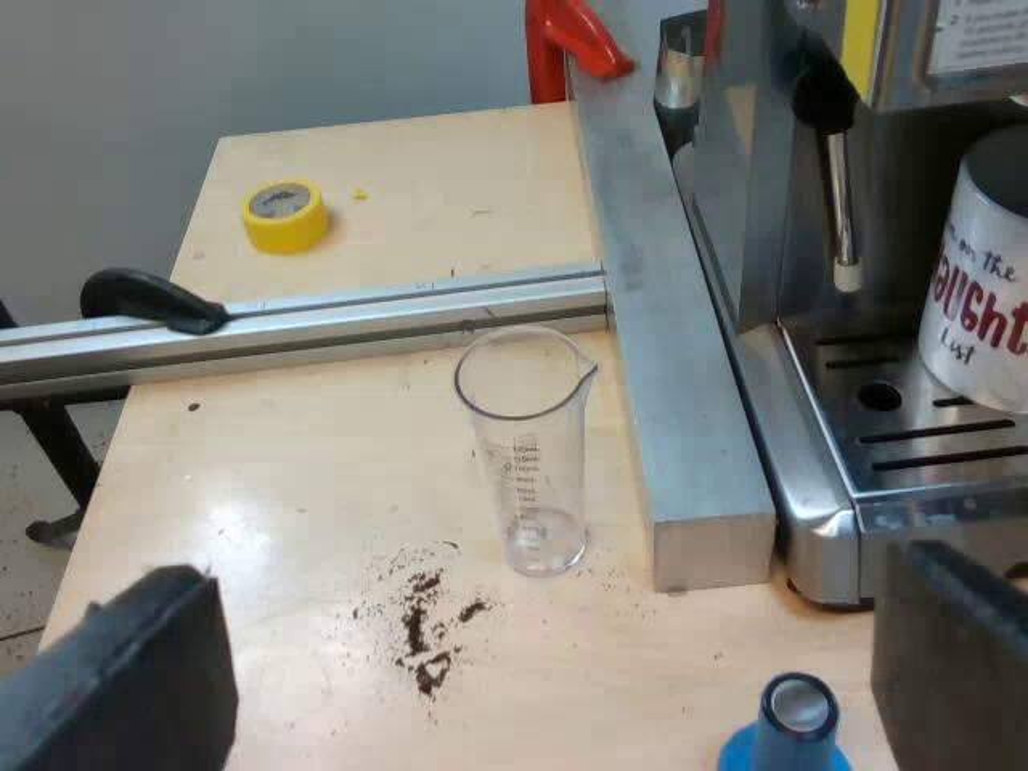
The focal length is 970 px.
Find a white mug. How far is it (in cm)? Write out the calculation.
Position in the image: (983, 272)
Opposite edges: (973, 145), (973, 402)
Apparent size = 402 - 145 = 257 px
True size ~ 10.9 cm
Distance = focal length * true size / apparent size = 970 * 10.9 / 257 = 41.1 cm
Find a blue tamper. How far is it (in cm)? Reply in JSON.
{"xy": [791, 723], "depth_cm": 31.6}
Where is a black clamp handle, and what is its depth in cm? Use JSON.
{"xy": [148, 297], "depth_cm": 57.6}
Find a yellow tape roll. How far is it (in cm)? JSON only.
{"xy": [283, 214], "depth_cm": 66.1}
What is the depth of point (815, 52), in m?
0.376
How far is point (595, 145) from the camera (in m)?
0.627
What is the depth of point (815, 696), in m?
0.323
